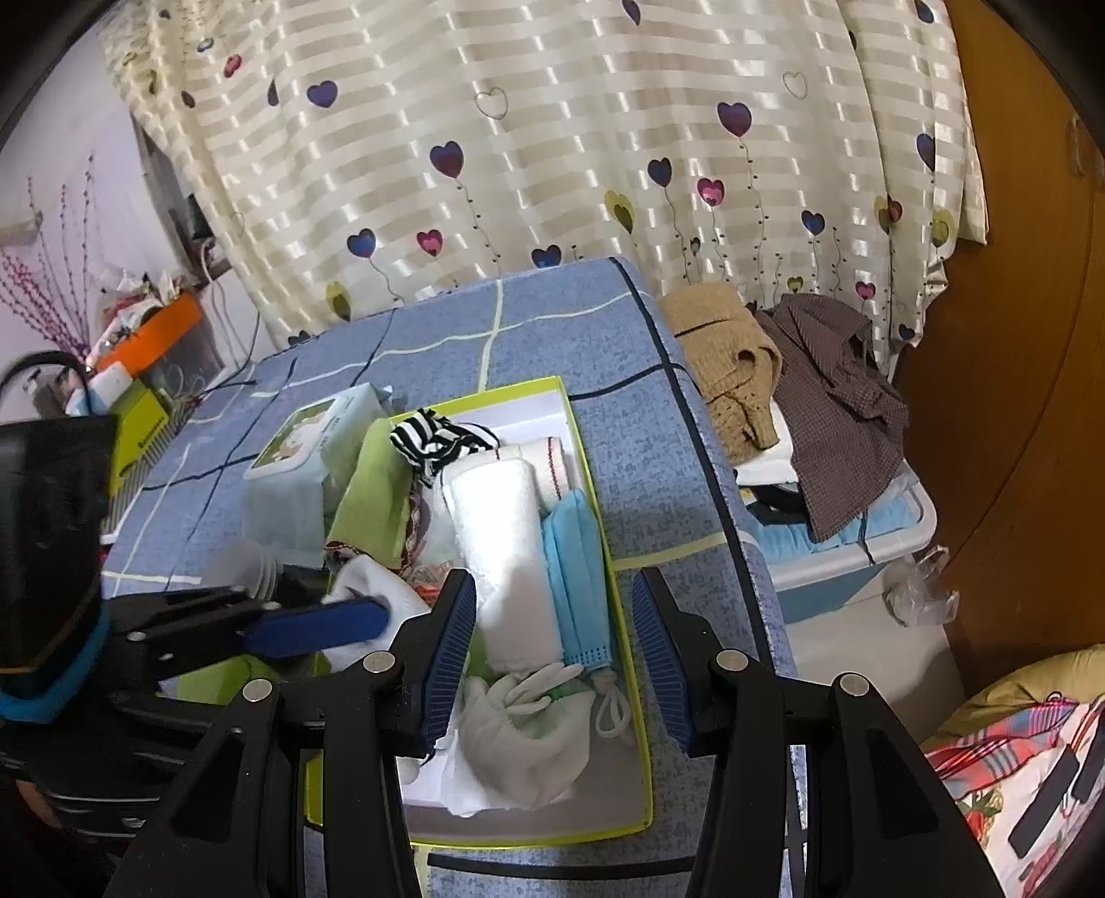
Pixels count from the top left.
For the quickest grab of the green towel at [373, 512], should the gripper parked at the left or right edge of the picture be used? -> Left.
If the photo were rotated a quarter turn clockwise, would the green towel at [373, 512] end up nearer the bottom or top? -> Top.
